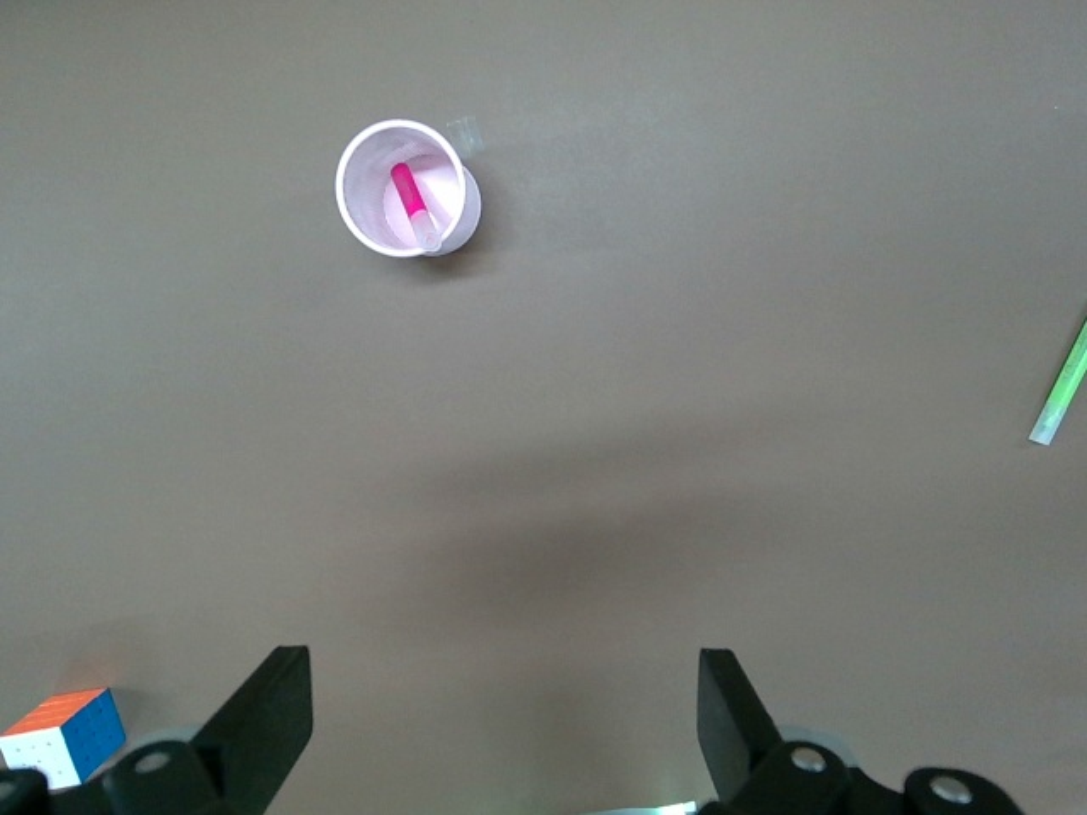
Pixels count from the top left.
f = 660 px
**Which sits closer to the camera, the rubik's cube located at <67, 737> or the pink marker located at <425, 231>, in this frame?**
the pink marker

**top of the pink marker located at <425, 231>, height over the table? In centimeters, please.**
11.3 cm

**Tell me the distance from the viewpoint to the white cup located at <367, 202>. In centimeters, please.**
49.7 cm

